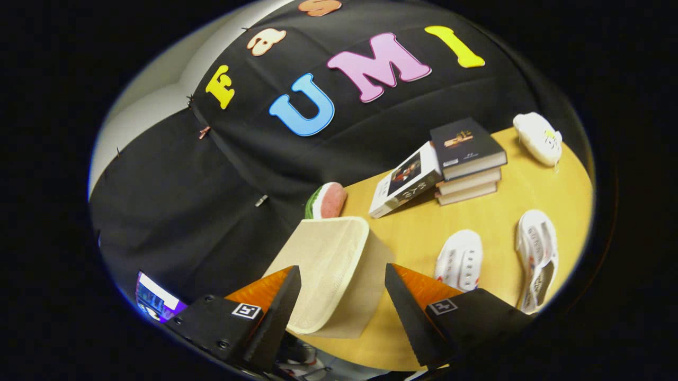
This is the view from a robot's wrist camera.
The distance of the watermelon-slice toy seen at (327, 201) from the point at (431, 89) is about 688 millimetres.
The direct distance between the point at (473, 200) and the point at (365, 144) works out to 560 millimetres.
The direct distance between the point at (228, 171) and the point at (292, 143) works out to 550 millimetres.
Along the camera's viewing axis, the watermelon-slice toy seen at (327, 201) is 656 millimetres out.
